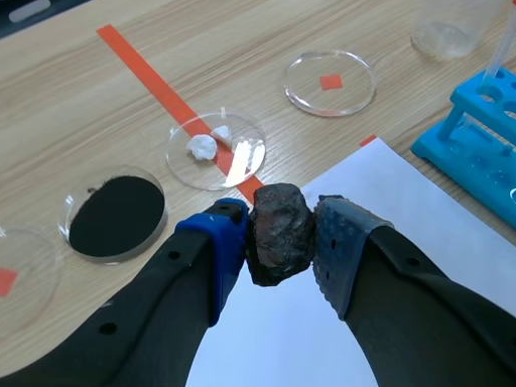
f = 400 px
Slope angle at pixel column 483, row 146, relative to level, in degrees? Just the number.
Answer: 1
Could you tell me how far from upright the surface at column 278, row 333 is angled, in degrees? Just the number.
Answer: 90
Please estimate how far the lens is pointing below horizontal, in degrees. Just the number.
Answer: 57
